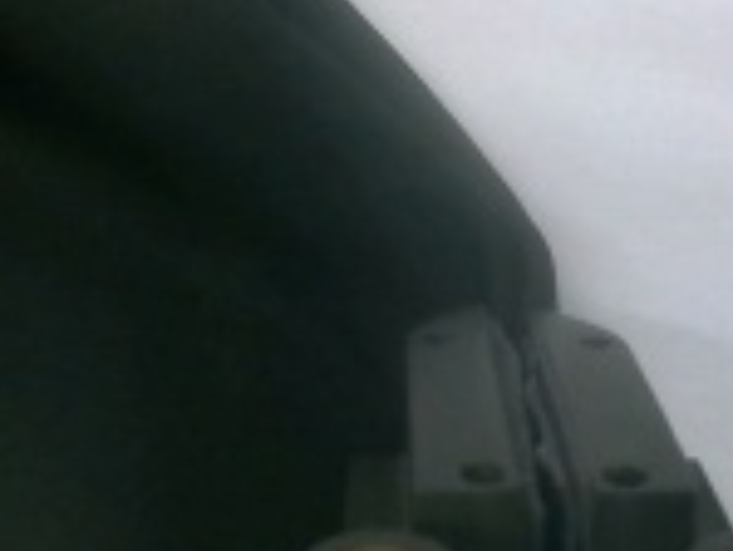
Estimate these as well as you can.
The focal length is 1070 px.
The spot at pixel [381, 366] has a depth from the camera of 14.2 centimeters.
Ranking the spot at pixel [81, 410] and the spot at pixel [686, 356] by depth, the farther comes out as the spot at pixel [81, 410].
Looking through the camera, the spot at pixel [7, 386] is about 15.4 centimeters away.
